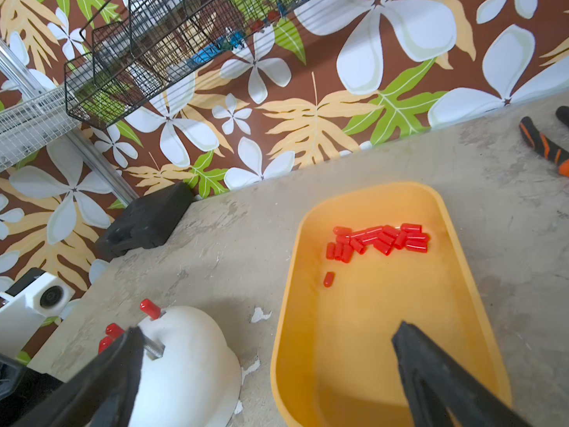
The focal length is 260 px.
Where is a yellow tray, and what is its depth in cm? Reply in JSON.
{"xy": [333, 369], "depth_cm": 26.1}
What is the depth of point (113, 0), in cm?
52.0
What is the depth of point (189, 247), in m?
0.584
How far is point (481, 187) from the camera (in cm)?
33.4
